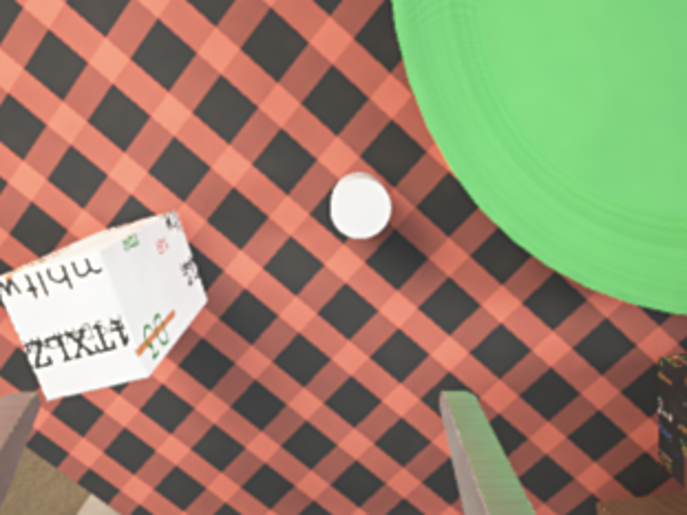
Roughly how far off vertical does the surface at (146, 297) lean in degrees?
0
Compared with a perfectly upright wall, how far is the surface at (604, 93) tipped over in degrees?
90
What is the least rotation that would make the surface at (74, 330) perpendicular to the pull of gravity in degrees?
0
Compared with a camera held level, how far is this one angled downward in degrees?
76
